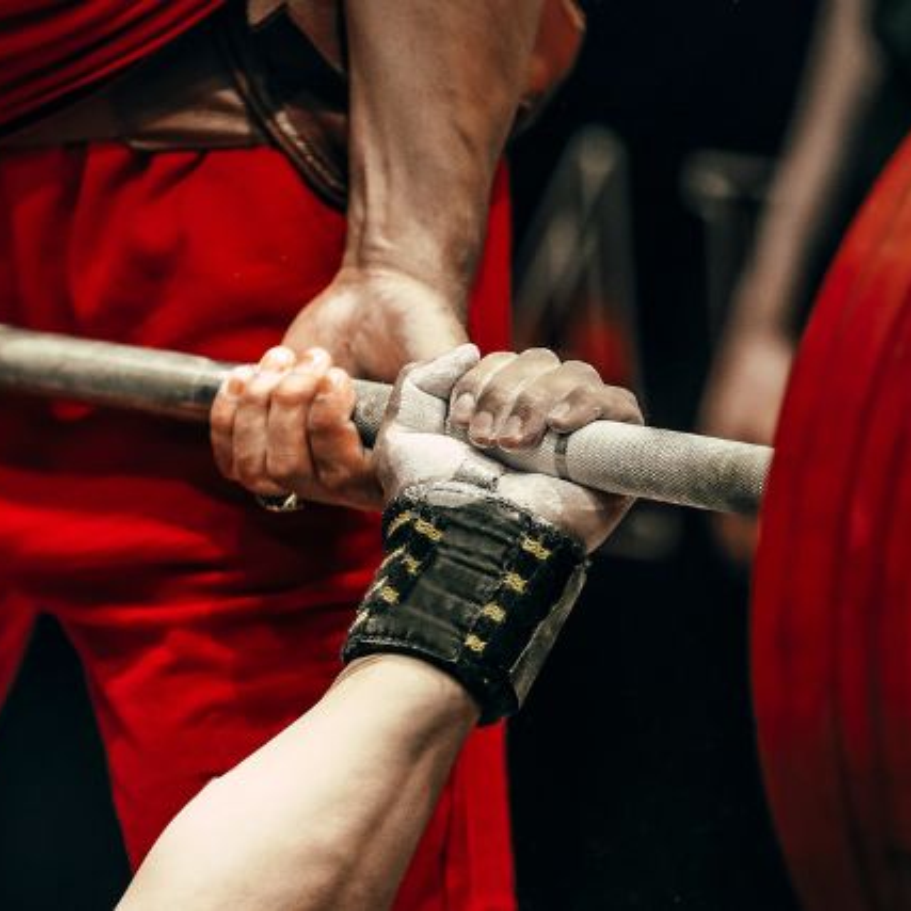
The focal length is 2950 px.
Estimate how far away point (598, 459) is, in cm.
123.4
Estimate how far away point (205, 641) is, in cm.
137.0
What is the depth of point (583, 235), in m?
1.570
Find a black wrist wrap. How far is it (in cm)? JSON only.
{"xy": [470, 589], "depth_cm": 121.1}
